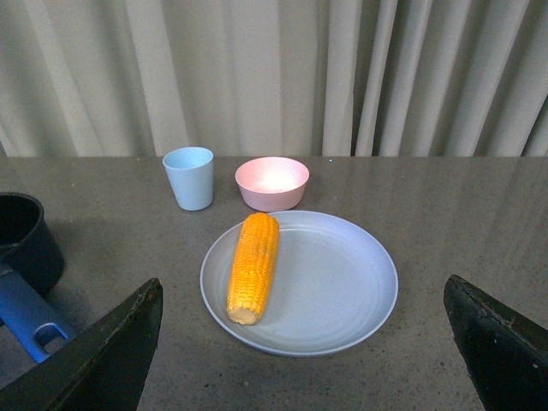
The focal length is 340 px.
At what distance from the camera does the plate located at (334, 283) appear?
40.8 centimeters.

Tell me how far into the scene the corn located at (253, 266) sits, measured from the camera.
37.5 centimeters.

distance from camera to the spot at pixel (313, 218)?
48.4 centimeters.

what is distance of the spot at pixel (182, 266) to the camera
44.4 centimeters.

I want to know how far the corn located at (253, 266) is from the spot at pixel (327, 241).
13.5 centimeters.

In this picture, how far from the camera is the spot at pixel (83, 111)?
68.0 centimeters.

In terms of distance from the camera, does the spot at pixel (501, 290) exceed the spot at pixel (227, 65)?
No.

